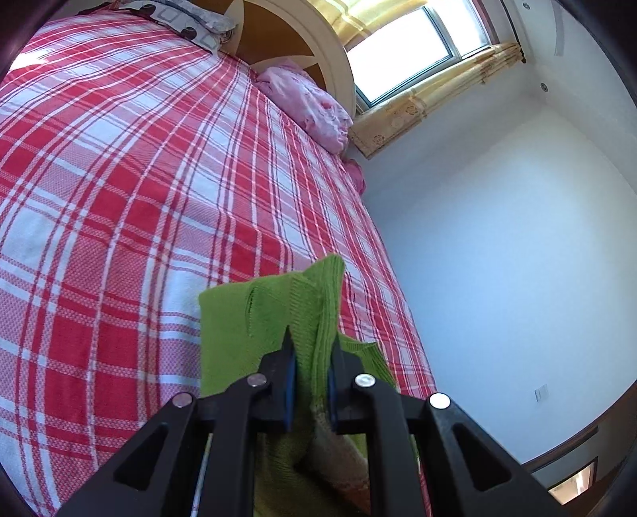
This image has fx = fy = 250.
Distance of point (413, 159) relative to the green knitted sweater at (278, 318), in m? 2.184 meters
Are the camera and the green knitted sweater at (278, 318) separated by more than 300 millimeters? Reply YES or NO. NO
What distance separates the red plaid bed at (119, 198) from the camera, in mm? 167 millimeters
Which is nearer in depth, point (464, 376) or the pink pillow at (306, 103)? the pink pillow at (306, 103)
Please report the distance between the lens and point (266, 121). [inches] 24.7 inches
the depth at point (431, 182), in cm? 176.7 centimeters
